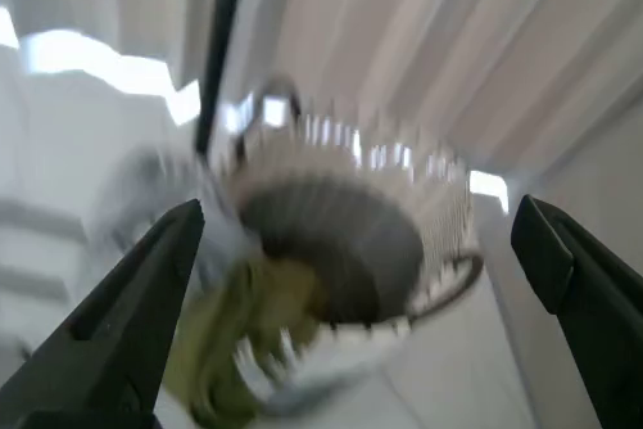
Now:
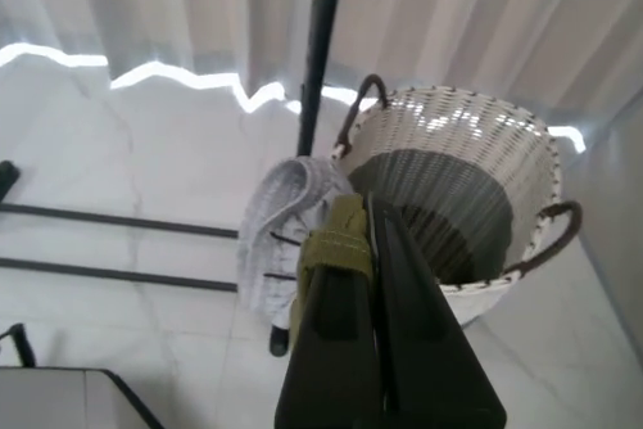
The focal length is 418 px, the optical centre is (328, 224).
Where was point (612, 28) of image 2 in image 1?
[545, 93]
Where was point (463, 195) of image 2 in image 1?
[380, 233]
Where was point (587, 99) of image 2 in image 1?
[517, 158]
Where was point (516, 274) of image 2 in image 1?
[404, 325]
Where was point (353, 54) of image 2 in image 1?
[294, 73]
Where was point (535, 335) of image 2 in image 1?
[439, 391]
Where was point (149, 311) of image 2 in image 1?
out of view
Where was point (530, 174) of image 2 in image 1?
[446, 218]
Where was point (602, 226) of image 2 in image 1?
[518, 284]
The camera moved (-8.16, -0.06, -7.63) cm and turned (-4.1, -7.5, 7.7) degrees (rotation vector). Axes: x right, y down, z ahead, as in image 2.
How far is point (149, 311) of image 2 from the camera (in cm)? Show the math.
Match in image 1: out of view, so can't triangulate
Estimated depth ≈ 87.7 cm
